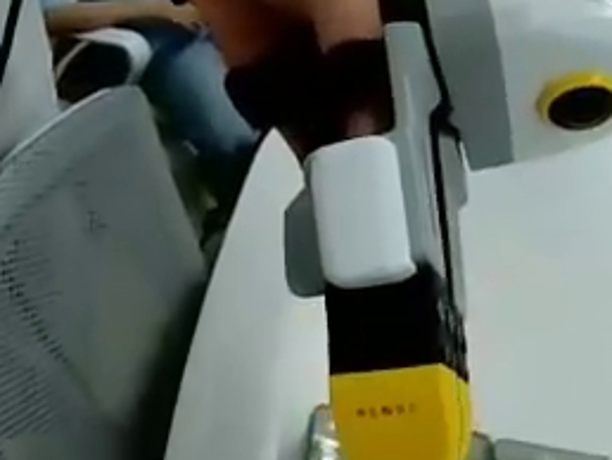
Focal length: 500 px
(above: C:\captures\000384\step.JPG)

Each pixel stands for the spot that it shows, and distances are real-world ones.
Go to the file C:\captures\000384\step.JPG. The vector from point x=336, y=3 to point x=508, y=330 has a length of 13.8 inches.
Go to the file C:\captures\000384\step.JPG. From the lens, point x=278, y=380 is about 12.8 inches away.
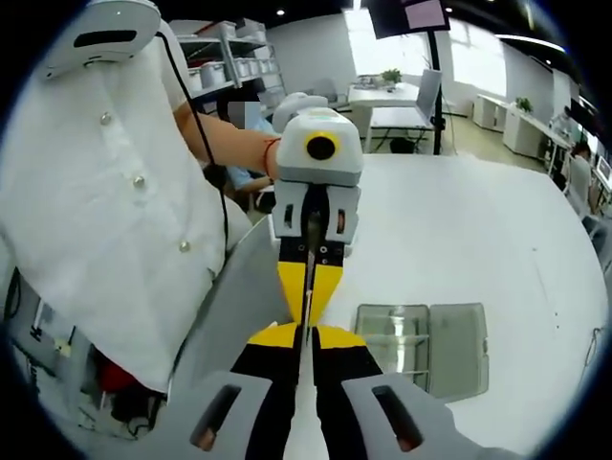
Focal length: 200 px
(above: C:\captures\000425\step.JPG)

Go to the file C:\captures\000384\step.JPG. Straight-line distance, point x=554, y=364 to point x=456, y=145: 11.8 inches.
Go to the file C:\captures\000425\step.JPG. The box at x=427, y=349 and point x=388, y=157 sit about 26.2 inches from each other.
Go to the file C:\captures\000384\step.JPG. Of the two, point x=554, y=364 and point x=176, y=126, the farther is point x=176, y=126.
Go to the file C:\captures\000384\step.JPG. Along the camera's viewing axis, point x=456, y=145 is 6.8 inches out.
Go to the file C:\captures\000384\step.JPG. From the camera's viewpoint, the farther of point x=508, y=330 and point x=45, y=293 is point x=508, y=330.
